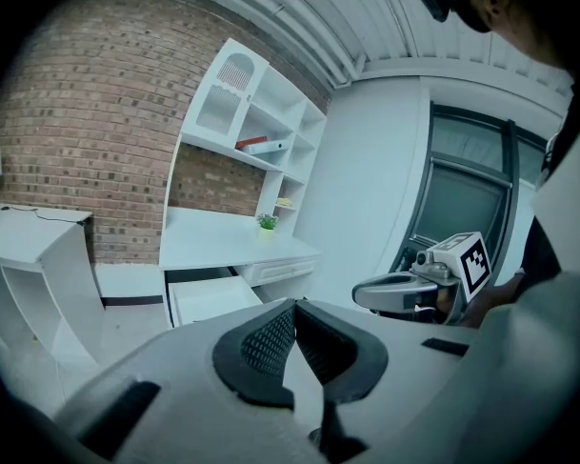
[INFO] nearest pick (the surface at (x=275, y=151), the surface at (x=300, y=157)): surface at (x=275, y=151)
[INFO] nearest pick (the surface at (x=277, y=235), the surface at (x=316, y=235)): surface at (x=277, y=235)
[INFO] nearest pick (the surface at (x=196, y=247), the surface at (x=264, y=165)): surface at (x=196, y=247)
